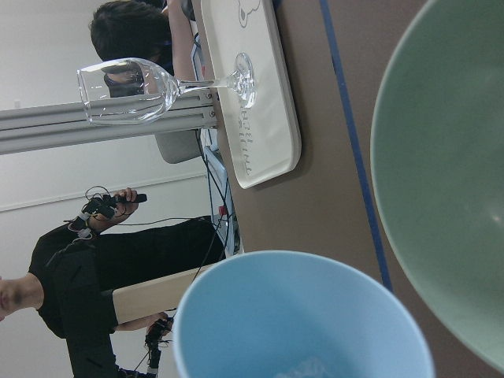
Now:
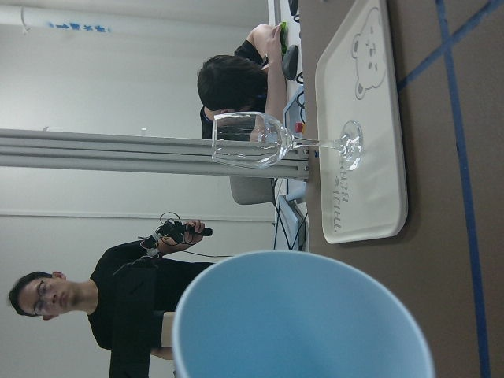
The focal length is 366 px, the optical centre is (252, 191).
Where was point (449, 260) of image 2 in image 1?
[342, 185]
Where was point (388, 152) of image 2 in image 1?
[276, 81]
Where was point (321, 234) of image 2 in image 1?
[236, 180]
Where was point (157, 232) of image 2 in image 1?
[84, 211]
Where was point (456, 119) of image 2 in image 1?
[327, 30]
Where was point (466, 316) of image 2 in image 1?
[363, 240]
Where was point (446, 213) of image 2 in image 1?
[333, 136]
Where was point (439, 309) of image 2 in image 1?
[341, 237]
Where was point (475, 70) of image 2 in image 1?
out of view
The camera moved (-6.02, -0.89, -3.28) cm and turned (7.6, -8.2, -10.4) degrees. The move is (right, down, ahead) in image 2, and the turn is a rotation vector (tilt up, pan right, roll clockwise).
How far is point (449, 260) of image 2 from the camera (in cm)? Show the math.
Match in image 1: (342, 185)
Lens distortion: small
Corrected for the turn = (342, 185) rotated by (-7.6, 8.2, 10.4) degrees = (396, 257)
Parallax in x = 396 - 449 = -53 px
Pixels from centre = 396 - 252 = 144 px
Depth = (focal length * move right - pixels from centre * move ahead) / parallax = (366 * (-6.02) - 144 * (-3.28)) / (-53) = (-2203.32 - (-472.32)) / (-53) = -1731 / (-53) = 32.7 cm
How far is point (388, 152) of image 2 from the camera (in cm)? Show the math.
Match in image 1: (276, 81)
Lens distortion: small
Corrected for the turn = (276, 81) rotated by (-7.6, 8.2, 10.4) degrees = (343, 141)
Parallax in x = 343 - 388 = -45 px
Pixels from centre = 343 - 252 = 91 px
Depth = (focal length * move right - pixels from centre * move ahead) / parallax = (366 * (-6.02) - 91 * (-3.28)) / (-45) = (-2203.32 - (-298.48)) / (-45) = -1904.84 / (-45) = 42.3 cm
